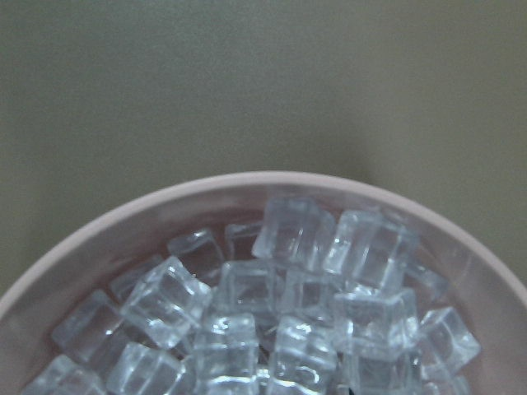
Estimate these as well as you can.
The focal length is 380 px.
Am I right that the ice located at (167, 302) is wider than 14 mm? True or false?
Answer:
True
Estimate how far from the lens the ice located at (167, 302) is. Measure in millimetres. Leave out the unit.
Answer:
156
